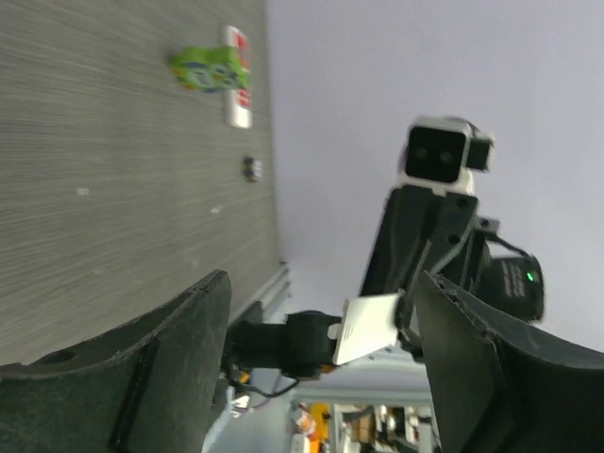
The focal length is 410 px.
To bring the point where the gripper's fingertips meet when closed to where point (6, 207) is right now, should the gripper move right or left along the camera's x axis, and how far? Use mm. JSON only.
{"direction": "left", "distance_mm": 183}

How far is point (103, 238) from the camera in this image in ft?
1.094

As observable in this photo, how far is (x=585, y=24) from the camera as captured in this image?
2.247 ft

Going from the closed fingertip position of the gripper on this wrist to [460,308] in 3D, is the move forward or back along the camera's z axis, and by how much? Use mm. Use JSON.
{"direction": "back", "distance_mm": 51}

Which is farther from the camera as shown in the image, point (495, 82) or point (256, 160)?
point (495, 82)

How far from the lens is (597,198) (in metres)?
0.729

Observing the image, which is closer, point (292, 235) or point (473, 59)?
point (473, 59)

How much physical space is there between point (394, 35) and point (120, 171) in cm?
60.9

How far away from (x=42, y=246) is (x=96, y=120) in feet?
0.354

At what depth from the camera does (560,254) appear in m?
0.760

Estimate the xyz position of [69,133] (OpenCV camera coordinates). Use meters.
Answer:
(-0.163, -0.065, 0.300)

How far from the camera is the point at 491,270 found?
0.314 metres

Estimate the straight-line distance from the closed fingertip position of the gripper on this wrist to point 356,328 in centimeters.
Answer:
2.1

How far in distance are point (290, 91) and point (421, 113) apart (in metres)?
0.262

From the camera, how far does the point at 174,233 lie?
43.5 cm

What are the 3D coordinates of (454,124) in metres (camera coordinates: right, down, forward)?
(0.108, -0.072, 0.280)

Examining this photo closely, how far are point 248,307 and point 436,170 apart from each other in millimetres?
429

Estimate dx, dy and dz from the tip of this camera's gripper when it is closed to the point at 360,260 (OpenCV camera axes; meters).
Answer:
(0.113, 0.053, 0.699)

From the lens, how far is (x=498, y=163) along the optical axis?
757 millimetres

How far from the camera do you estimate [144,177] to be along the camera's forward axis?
0.388 meters

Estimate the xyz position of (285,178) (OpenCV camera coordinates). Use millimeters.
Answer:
(-32, -98, 845)

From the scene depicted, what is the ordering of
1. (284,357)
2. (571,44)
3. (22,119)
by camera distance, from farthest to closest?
(571,44) > (284,357) > (22,119)

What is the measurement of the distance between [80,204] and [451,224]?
10.27 inches

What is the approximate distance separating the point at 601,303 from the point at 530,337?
2.894 ft

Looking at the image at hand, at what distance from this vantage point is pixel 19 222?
261 mm

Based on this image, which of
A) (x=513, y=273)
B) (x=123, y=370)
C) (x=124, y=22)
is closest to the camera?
(x=123, y=370)
